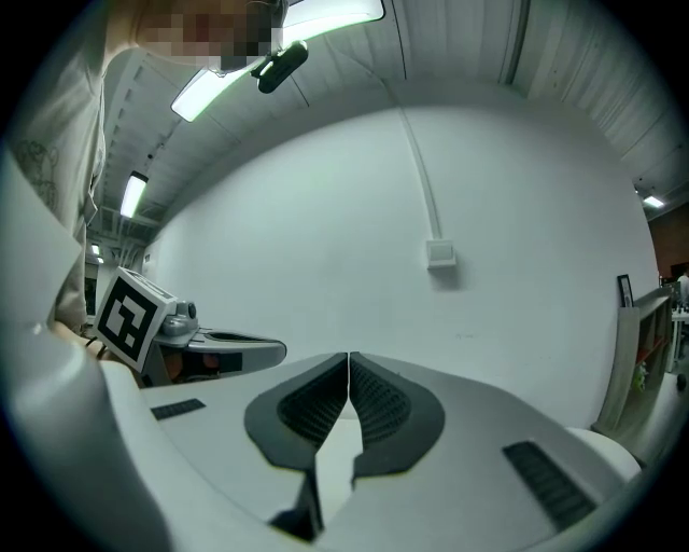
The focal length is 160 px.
1. How much is the distance from pixel (407, 198) to pixel (350, 189)?
A: 11.7 cm
B: 22.8 cm
B
2. How much is the distance from pixel (287, 170) to pixel (324, 313)?
A: 74.1 cm
B: 153.5 cm
A
3. How much is the distance from pixel (462, 244) to pixel (250, 358)?
A: 59.4 cm
B: 104.1 cm
C: 182.4 cm
A
4. the depth at pixel (486, 270)?
A: 102.6 cm
B: 42.2 cm
C: 27.1 cm
D: 65.8 cm
B
5. Pixel (324, 313) is it farther from camera than pixel (287, 170)?
A: No
B: Yes
A
6. Which has the larger depth value, pixel (407, 198) or pixel (250, 358)?
A: pixel (250, 358)
B: pixel (407, 198)
B
7. Depth of pixel (350, 189) from the viewer?
A: 128.8 cm
B: 28.9 cm
C: 271.9 cm
D: 61.0 cm
D
